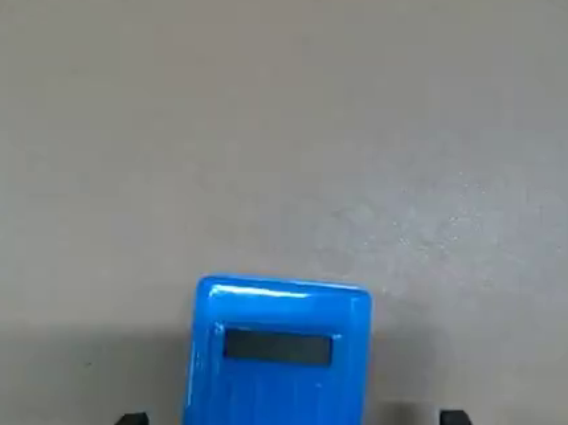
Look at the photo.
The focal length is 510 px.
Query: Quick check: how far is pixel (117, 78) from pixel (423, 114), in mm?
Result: Approximately 115 millimetres
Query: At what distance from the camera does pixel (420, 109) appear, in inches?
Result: Approximately 7.2 inches
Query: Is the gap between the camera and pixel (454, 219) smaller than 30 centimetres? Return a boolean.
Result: True
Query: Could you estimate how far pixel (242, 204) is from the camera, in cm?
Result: Approximately 18.6 centimetres
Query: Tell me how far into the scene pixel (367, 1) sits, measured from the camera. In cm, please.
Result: Approximately 19.4 centimetres
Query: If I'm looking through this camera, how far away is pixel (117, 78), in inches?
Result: Approximately 7.9 inches
